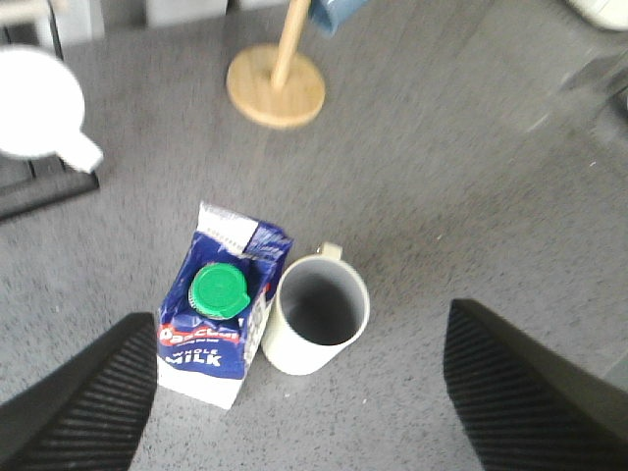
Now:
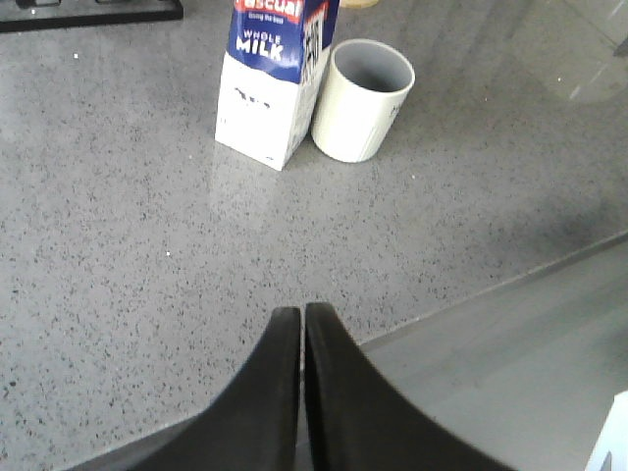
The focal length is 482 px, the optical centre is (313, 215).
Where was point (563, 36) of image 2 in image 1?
[515, 126]
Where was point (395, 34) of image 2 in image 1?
[342, 158]
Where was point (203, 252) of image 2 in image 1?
out of view
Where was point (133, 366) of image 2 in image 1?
out of view
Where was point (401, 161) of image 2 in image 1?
[359, 353]
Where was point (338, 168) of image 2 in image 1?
[292, 385]
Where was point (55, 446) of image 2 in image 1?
out of view
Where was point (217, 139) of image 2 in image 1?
hidden
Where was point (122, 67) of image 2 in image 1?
[31, 292]
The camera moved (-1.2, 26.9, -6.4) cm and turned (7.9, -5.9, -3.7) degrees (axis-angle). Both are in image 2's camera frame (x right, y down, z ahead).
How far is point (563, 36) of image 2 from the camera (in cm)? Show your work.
In image 1: (515, 126)
Lens distortion: small
With the camera's turn undone = (515, 126) rotated by (-7.9, 5.9, 3.7) degrees = (576, 206)
Parallax in y = 206 - 36 = 170 px
Pixels from centre = 206 - 215 = -9 px
Depth = (focal length * move down - pixels from centre * move ahead) / parallax = (482 * 26.9 - (-9) * (-6.4)) / 170 = (12965.8 - 57.6) / 170 = 12908.2 / 170 = 75.9 cm
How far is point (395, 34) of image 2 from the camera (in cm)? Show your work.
In image 1: (342, 158)
Lens distortion: small
With the camera's turn undone = (342, 158) rotated by (-7.9, 5.9, 3.7) degrees = (393, 228)
Parallax in y = 228 - 34 = 194 px
Pixels from centre = 228 - 215 = 13 px
Depth = (focal length * move down - pixels from centre * move ahead) / parallax = (482 * 26.9 - 13 * (-6.4)) / 194 = (12965.8 - (-83.2)) / 194 = 13049 / 194 = 67.3 cm
